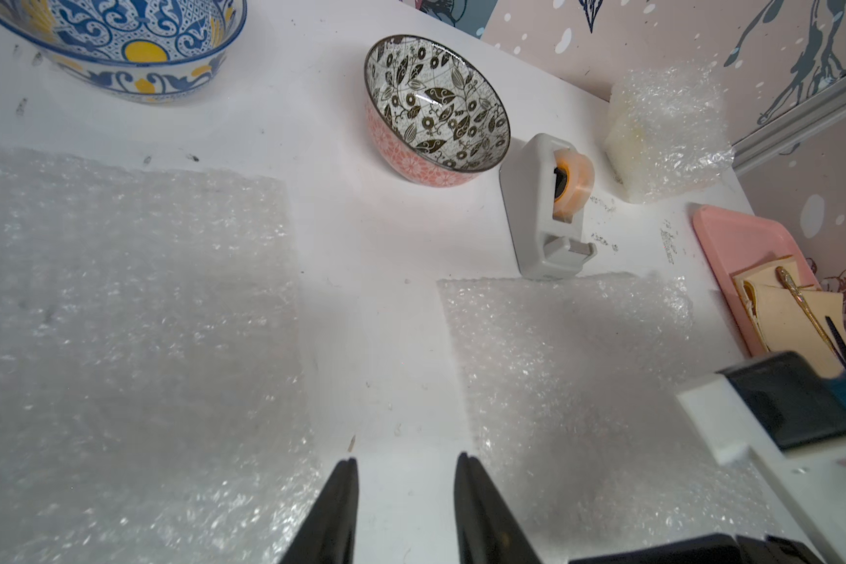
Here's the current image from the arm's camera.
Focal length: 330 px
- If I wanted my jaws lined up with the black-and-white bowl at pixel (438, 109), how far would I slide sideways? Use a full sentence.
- The lateral move that lines the hand up with the black-and-white bowl at pixel (438, 109) is 1.1 inches to the right.
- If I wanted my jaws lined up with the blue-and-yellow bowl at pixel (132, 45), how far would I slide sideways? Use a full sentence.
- The lateral move that lines the hand up with the blue-and-yellow bowl at pixel (132, 45) is 6.8 inches to the left.
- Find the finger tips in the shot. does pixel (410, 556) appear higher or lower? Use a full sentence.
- Pixel (410, 556) is lower in the shot.
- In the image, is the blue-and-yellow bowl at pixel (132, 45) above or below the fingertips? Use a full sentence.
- In the image, the blue-and-yellow bowl at pixel (132, 45) is above the fingertips.
